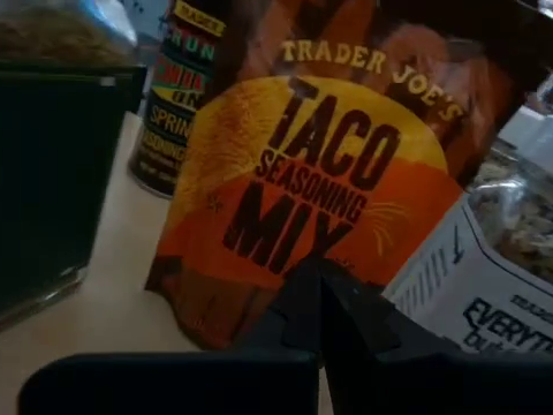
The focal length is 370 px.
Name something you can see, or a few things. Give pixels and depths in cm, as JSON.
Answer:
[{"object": "orange taco seasoning packet", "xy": [312, 173], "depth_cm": 9.4}]

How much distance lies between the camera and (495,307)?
89 mm

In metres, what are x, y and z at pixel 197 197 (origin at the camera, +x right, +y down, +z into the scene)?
(-0.022, -0.003, 0.106)

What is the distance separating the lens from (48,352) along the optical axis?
0.331 ft

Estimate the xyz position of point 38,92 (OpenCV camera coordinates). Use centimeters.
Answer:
(-4.7, -2.3, 7.4)

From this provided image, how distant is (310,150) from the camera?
9.3 cm

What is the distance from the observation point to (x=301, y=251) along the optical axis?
4.00 inches

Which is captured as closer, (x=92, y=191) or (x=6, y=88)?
(x=6, y=88)

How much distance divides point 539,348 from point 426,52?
7.4 cm

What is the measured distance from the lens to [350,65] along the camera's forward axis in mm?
86

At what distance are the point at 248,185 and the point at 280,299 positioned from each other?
0.03 metres

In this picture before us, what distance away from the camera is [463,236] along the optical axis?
0.339 feet

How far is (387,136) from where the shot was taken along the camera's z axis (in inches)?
3.53

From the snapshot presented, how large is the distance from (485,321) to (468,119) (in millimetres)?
49

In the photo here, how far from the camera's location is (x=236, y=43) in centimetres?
8.9

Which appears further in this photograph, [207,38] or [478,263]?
[207,38]

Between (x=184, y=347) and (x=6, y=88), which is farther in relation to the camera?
(x=184, y=347)

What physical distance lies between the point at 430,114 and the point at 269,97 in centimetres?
3.8
